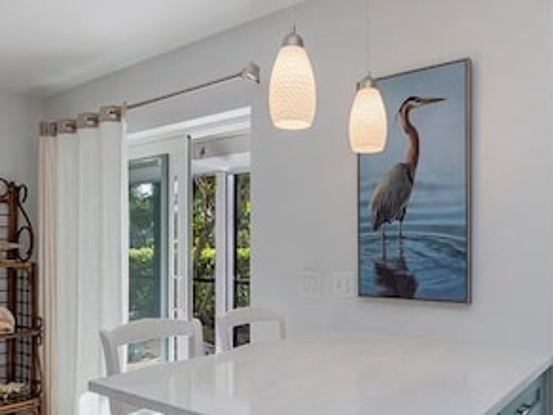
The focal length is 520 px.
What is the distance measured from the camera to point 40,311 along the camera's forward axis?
3.79 metres

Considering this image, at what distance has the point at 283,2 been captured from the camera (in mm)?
2606

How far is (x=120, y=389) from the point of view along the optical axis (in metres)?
1.34

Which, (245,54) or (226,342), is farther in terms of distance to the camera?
(245,54)

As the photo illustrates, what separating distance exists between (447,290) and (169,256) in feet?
7.07

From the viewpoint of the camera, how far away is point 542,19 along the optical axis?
184 cm

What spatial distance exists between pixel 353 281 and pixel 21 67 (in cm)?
269

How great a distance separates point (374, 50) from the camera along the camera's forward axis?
2.29 metres

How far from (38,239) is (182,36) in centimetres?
192

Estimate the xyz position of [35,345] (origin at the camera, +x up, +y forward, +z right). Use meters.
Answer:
(-0.97, 3.68, -1.65)

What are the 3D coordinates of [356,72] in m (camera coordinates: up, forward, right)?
(0.58, 2.33, 0.36)

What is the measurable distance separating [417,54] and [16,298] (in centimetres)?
338

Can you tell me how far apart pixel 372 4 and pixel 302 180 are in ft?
2.68

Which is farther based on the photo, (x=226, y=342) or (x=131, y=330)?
(x=226, y=342)

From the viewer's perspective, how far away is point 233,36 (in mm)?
2899

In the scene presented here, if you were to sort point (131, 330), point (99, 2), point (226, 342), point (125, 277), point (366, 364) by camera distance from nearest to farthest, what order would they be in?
point (366, 364), point (131, 330), point (226, 342), point (99, 2), point (125, 277)

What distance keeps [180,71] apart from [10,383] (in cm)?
249

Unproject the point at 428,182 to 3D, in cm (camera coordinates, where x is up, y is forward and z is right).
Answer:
(9, 205, 61)

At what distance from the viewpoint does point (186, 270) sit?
352cm

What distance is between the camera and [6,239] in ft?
13.1

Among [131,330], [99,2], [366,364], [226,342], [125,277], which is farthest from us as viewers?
[125,277]

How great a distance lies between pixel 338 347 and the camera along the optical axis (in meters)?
1.89
